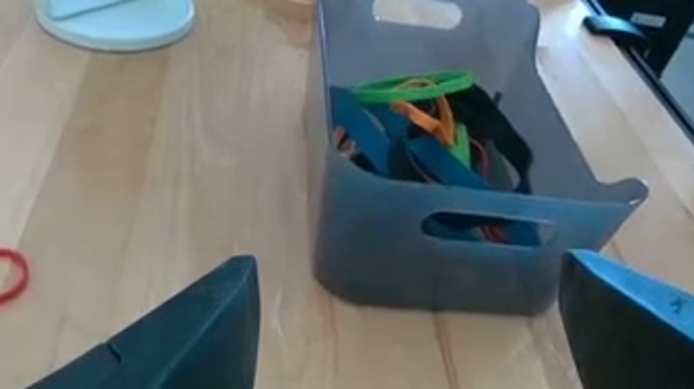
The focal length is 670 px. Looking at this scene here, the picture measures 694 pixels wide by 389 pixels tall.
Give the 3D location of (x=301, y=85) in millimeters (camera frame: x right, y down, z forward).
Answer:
(-30, -73, 442)

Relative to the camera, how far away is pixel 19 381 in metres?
0.255

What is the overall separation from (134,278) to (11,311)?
5.1 centimetres

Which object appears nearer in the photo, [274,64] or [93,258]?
[93,258]

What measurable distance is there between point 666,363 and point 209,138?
0.328 meters

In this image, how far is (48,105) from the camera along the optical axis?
374 millimetres

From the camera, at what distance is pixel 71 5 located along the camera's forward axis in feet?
1.389

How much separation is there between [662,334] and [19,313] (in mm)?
264

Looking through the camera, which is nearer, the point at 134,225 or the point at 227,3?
the point at 134,225

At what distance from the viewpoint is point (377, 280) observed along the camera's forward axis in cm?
30.5

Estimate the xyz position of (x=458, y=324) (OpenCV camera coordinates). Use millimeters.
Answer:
(52, 61, 320)

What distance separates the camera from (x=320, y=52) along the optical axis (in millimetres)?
331

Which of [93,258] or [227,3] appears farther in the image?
[227,3]

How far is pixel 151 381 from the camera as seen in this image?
6.6 centimetres

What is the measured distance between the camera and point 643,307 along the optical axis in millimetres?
83

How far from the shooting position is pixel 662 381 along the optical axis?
80 mm

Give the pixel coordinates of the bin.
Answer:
(443, 171)

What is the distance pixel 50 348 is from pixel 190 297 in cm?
20.9
